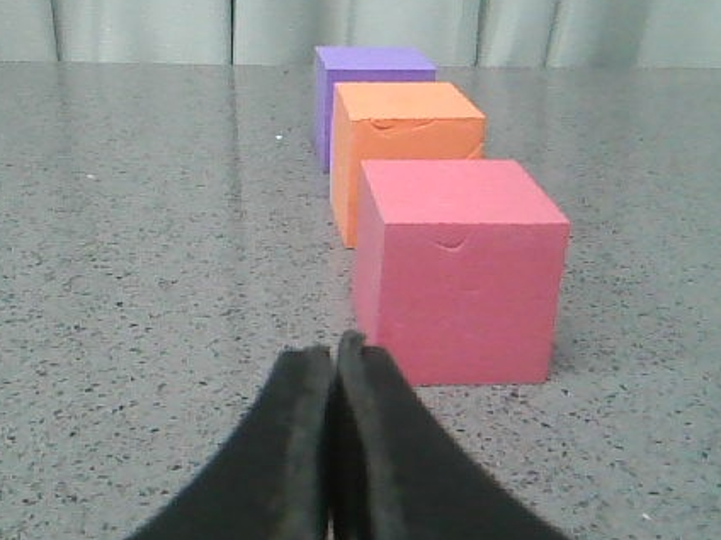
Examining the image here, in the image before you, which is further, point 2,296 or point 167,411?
point 2,296

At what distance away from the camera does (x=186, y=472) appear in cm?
23.9

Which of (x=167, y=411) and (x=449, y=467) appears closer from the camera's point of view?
(x=449, y=467)

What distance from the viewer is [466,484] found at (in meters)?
0.083

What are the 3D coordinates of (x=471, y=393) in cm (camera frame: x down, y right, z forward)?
(4.1, 3.7, 28.2)

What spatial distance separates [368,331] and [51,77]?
0.446m

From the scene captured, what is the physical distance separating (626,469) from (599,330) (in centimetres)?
7.9

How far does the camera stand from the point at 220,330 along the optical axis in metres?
0.308

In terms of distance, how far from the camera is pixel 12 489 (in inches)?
9.05

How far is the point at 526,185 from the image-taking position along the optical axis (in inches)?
11.38

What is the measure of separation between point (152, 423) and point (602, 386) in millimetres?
149

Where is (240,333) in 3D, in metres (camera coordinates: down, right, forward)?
(0.023, -0.044, 0.306)

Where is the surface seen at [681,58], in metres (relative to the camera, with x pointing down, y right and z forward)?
(-0.192, 0.290, 0.760)

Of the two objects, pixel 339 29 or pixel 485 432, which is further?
pixel 339 29

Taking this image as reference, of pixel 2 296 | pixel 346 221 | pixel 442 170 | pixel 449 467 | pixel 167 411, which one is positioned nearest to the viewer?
pixel 449 467

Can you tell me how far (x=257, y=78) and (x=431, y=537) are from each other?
0.611 meters

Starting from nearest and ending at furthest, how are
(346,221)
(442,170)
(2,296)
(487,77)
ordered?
(442,170) → (2,296) → (346,221) → (487,77)

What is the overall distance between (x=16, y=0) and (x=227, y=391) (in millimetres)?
503

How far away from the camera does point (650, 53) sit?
2.472 feet

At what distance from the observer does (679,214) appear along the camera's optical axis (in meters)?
0.431

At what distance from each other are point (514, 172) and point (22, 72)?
47.9cm

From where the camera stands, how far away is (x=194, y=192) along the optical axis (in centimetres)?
42.9

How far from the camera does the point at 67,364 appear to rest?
28.4cm
